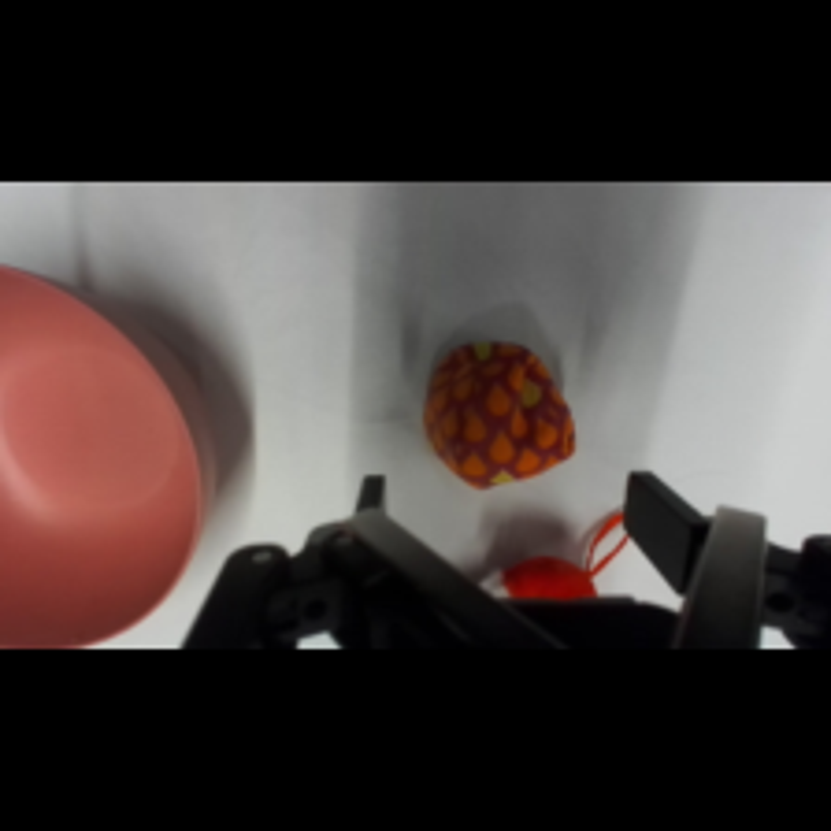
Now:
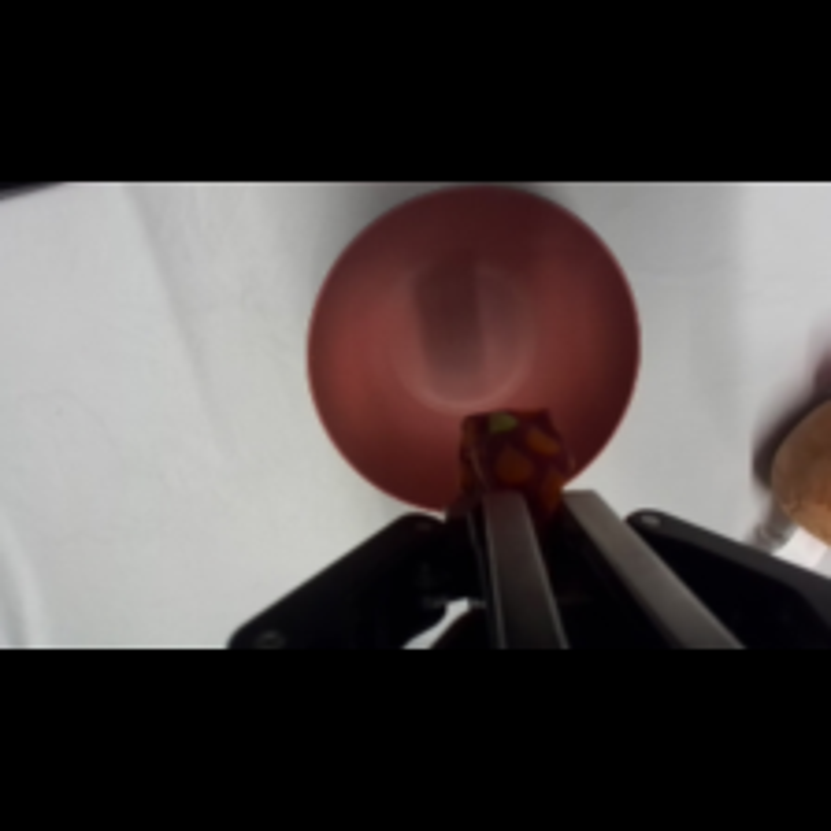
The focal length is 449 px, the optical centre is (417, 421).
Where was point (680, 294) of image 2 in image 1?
[352, 440]
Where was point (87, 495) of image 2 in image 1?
out of view
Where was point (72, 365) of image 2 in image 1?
out of view
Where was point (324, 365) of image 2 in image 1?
out of view
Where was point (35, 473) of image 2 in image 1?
out of view
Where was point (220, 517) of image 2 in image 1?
out of view
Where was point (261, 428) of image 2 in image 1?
out of view
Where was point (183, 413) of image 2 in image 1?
out of view
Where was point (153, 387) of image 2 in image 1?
out of view
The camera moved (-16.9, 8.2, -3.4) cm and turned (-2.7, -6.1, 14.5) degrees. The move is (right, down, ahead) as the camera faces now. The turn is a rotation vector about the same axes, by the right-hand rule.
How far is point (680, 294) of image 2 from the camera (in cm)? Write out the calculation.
Same point in image 1: (352, 440)
Lens distortion: small
With the camera's turn undone = (352, 440) rotated by (2.7, 6.1, -14.5) degrees = (404, 428)
Disparity in x = 404 - 680 = -276 px
Pixels from centre = 404 - 417 = -13 px
Depth = (focal length * move right - pixels from centre * move ahead) / disparity = (449 * (-16.9) - (-13) * (-3.4)) / (-276) = (-7588.1 - 44.2) / (-276) = -7632.3 / (-276) = 27.7 cm
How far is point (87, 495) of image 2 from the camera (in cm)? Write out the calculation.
Same point in image 1: out of view, so can't triangulate
Estimated depth ~ 32.8 cm
